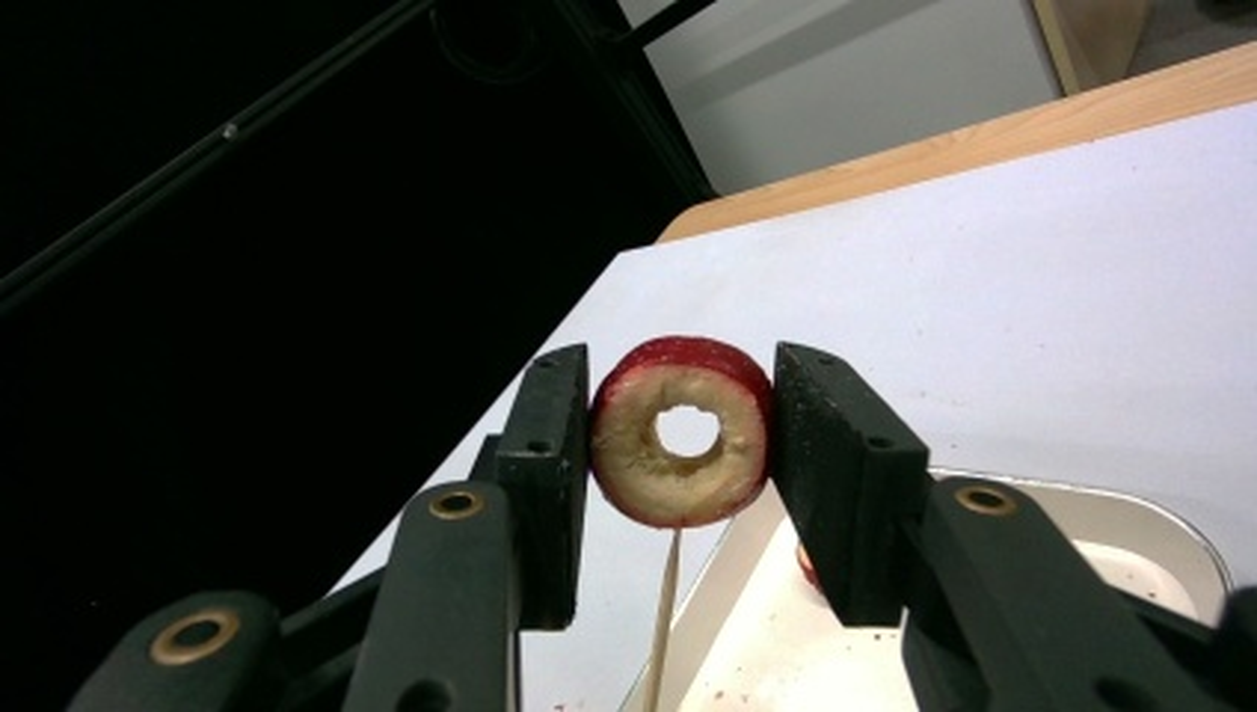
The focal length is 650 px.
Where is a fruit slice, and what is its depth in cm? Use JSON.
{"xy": [674, 490], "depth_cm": 8.9}
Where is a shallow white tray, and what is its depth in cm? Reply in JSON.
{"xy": [766, 654], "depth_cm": 22.7}
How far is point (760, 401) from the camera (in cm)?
9.0
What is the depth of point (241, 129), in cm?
101.5
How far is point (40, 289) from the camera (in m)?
0.878
